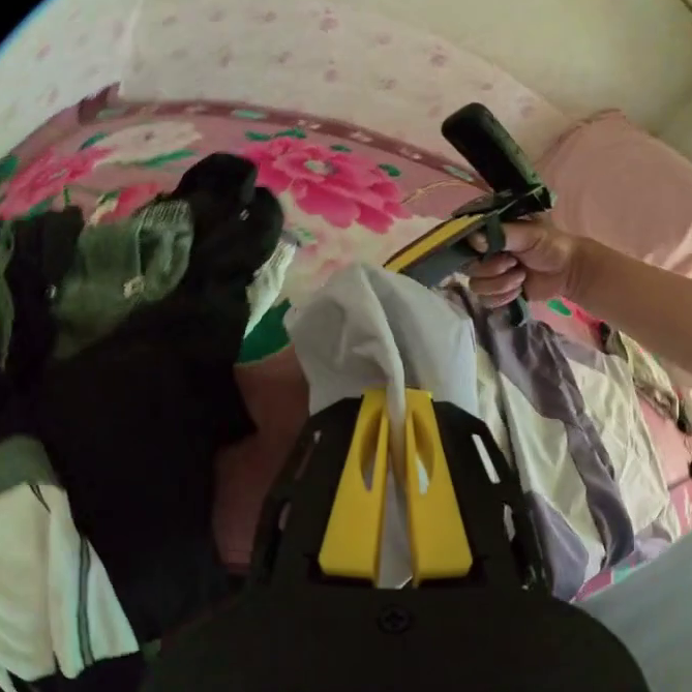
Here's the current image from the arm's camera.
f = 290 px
how about the pink flowered bedsheet seen at (323, 179), is it farther than 30 cm from the camera
Yes or no? Yes
What distance is the point at (623, 564) from the camera at (cm)? 24.6 cm or so.
From the camera's point of view, is the point at (335, 158) or the point at (442, 651) farther away? It's the point at (335, 158).
For the log: distance between the pink flowered bedsheet seen at (323, 179) and the point at (623, 564) (cm)? It comes to 110.6 cm.
How far away does the point at (611, 539) sit from the point where this was shot (cm)? Approximately 25.8 cm.
Which of the point at (552, 257) or the point at (423, 604) is the shorter distance from the camera? The point at (423, 604), I think.
